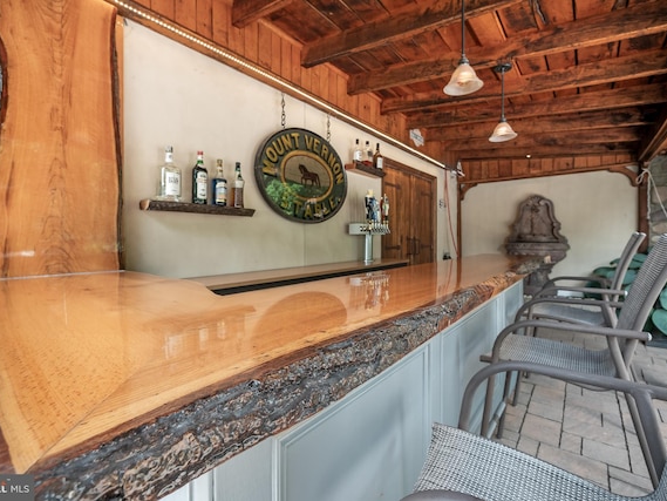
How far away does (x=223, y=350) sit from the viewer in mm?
443

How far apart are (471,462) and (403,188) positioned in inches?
150

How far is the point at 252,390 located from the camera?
0.34 metres

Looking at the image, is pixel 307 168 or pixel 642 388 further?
pixel 307 168

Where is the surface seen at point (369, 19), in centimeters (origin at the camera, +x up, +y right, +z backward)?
(156, 25, -238)

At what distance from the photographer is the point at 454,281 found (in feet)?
4.00

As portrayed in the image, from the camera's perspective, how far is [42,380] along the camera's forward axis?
0.37 metres

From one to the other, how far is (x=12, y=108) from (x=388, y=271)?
1605mm

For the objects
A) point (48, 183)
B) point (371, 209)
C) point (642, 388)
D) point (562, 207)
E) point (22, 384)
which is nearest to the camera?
point (22, 384)

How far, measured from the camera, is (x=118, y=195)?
63.6 inches

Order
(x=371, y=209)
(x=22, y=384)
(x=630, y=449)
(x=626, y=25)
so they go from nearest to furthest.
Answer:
(x=22, y=384)
(x=630, y=449)
(x=626, y=25)
(x=371, y=209)

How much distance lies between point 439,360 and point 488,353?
2.55 feet

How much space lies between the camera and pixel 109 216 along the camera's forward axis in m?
1.58

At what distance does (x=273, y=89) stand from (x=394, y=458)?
2378mm

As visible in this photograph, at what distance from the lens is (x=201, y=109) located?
2.06 metres

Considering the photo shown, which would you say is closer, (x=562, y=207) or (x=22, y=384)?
(x=22, y=384)

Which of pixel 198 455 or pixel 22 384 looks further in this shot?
pixel 22 384

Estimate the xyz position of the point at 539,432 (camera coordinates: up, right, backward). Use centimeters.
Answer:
(-105, 119, -205)

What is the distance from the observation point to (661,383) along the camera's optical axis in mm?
2742

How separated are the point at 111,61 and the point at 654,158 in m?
6.27

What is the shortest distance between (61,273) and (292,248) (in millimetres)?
1524

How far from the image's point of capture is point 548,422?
7.06 ft

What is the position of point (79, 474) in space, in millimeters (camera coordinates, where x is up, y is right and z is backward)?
(-141, -160, -219)
